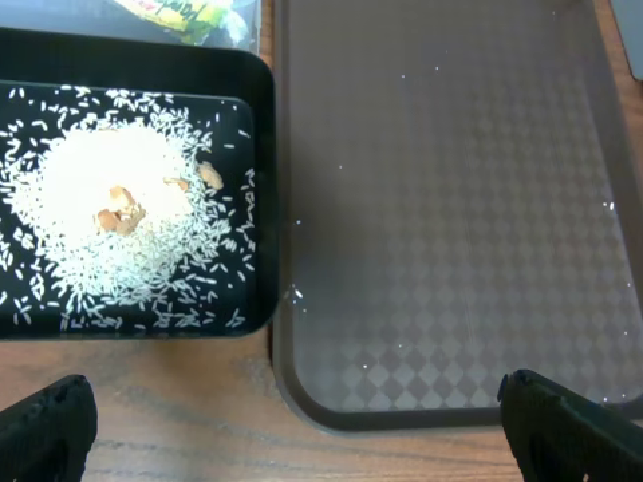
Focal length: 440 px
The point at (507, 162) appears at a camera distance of 36 centimeters.
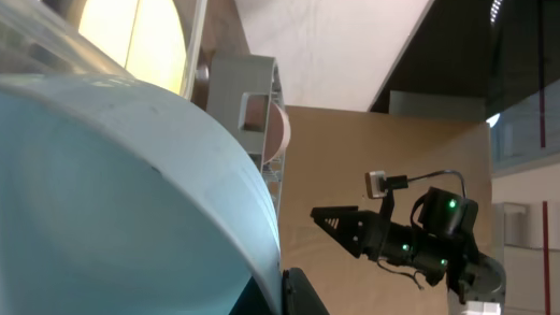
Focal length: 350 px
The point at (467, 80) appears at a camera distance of 123 centimeters.
